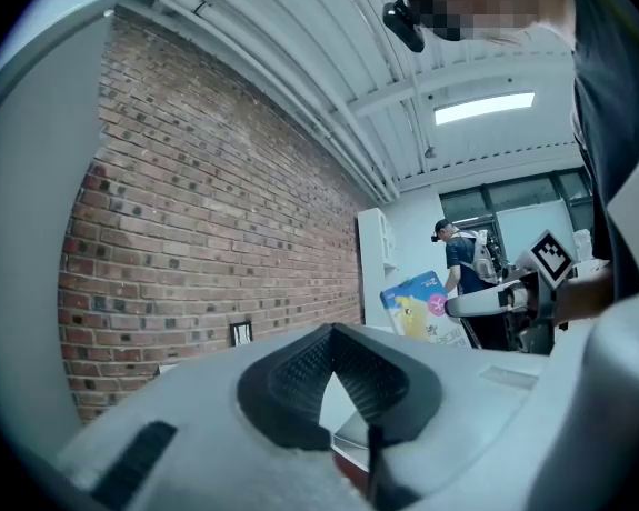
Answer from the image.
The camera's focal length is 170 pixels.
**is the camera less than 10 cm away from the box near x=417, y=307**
No.

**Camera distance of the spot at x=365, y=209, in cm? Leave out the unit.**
242.9

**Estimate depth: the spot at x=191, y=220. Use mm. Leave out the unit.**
634

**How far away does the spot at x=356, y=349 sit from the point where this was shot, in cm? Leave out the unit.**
8.5

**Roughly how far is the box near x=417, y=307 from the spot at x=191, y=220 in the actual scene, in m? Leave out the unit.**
0.845

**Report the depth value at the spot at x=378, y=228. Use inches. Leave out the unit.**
71.1

